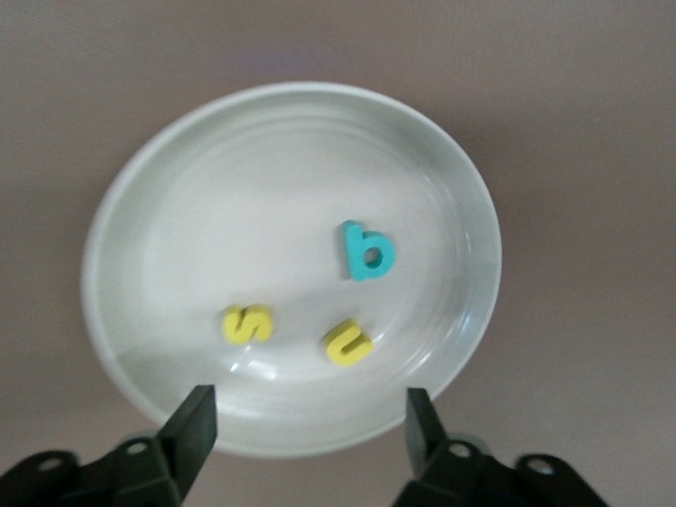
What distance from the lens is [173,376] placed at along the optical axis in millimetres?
218

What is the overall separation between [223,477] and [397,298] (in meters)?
0.169

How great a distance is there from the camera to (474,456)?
0.108 metres

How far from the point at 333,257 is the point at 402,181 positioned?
0.053m

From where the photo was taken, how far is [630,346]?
29.4 centimetres

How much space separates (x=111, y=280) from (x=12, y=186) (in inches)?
2.32

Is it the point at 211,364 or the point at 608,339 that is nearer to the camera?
the point at 211,364

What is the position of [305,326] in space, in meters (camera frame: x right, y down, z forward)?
(-0.020, 0.040, 0.229)

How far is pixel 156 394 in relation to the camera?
21.3 cm

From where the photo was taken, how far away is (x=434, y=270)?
0.228 meters

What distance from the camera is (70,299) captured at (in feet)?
0.669

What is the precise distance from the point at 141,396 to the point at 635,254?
305 mm

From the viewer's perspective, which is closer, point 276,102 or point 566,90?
point 276,102

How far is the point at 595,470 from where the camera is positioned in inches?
13.55

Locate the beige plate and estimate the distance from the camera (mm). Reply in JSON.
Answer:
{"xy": [138, 190], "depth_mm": 173}

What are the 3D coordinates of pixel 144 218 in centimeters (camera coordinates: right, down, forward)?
(-8.8, -1.7, 18.2)

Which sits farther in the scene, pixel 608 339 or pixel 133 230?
pixel 608 339

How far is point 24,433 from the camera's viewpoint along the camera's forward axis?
0.228 m
